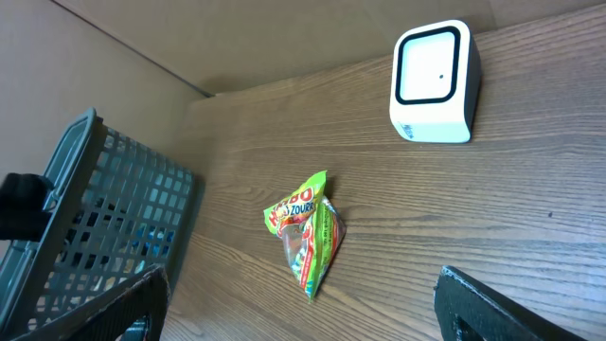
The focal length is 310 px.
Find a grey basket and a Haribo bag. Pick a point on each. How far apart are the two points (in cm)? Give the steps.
Grey basket: at (120, 204), depth ≈ 58.9 cm
Haribo bag: at (304, 222), depth ≈ 43.4 cm
Gap in the image plane ≈ 35.3 cm
Depth gap = 58.9 - 43.4 = 15.5 cm
Straight-line distance = sqrt(gap in the image plane^2 + depth gap^2) = sqrt(35.3^2 + 15.5^2) = 38.6 cm
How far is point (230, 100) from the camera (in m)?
0.826
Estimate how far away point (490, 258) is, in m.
0.313
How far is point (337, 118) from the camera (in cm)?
53.2
